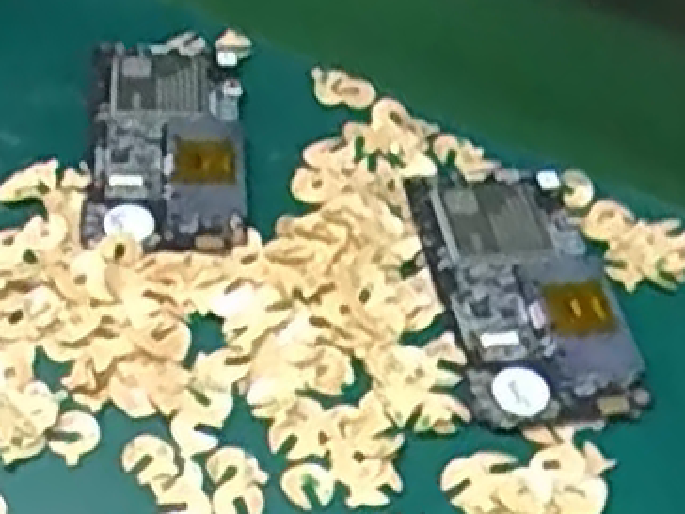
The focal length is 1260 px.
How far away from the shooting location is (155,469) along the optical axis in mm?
420

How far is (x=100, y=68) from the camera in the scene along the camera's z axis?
519 mm

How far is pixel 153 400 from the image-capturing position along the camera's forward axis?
43.3 cm

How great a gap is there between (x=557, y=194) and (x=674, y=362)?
0.270 ft

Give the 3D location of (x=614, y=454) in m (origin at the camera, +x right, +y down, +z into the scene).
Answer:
(0.093, 0.068, 0.440)

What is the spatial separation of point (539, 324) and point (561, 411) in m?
0.04

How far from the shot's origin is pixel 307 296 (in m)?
0.47

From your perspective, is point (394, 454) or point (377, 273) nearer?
point (394, 454)

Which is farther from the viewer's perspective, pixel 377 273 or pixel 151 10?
pixel 151 10

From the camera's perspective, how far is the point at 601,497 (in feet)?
1.41

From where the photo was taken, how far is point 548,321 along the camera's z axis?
0.47 metres

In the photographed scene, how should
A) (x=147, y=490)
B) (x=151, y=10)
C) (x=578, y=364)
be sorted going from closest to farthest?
(x=147, y=490), (x=578, y=364), (x=151, y=10)

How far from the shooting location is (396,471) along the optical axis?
42.9 cm

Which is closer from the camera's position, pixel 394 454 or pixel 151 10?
pixel 394 454

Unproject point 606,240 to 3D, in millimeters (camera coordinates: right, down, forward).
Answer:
(102, -7, 499)

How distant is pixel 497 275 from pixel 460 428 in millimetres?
67

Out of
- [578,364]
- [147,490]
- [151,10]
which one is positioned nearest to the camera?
[147,490]

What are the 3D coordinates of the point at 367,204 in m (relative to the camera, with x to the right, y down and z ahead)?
(0.010, -0.021, 0.498)

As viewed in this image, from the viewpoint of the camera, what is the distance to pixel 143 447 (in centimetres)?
42.3

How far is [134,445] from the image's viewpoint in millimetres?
423

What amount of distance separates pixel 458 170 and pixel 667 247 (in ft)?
0.28

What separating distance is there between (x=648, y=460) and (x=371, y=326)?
106 mm

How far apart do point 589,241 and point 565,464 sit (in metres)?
0.10
